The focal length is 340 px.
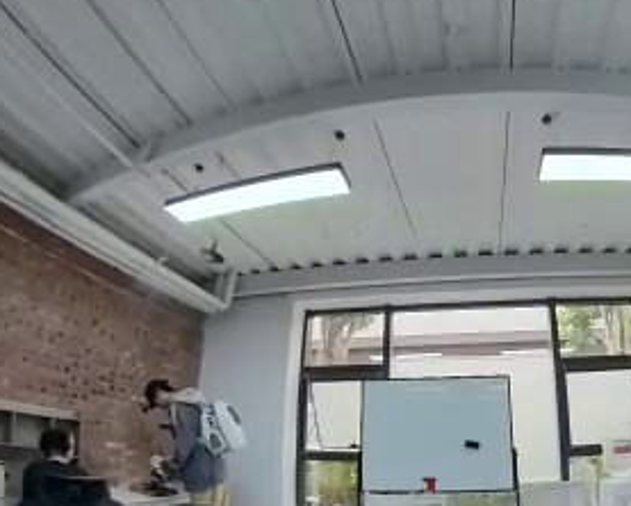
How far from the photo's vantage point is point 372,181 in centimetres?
238.5

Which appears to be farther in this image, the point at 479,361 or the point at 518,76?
the point at 479,361

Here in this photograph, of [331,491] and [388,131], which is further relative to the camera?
[331,491]

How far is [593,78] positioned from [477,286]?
2.114 metres

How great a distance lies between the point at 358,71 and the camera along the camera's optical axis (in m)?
1.707

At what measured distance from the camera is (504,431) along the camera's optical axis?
6.424 ft

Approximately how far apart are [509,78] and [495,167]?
2.382ft

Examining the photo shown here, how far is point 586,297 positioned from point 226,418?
3353 millimetres

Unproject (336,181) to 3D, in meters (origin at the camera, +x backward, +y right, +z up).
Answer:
(-1.900, 0.097, 0.376)

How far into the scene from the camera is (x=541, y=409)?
7.572 feet

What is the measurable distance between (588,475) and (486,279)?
2.071 m

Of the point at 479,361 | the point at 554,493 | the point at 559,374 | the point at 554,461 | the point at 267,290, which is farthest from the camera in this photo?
the point at 267,290

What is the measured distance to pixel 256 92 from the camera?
6.346 feet

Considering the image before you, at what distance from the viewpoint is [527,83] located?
1345 mm

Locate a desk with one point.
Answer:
(149, 500)

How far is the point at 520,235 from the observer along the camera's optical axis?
8.404ft

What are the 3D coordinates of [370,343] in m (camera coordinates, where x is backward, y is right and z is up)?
(-3.413, 0.517, -0.896)

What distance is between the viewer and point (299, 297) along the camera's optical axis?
3.725 metres
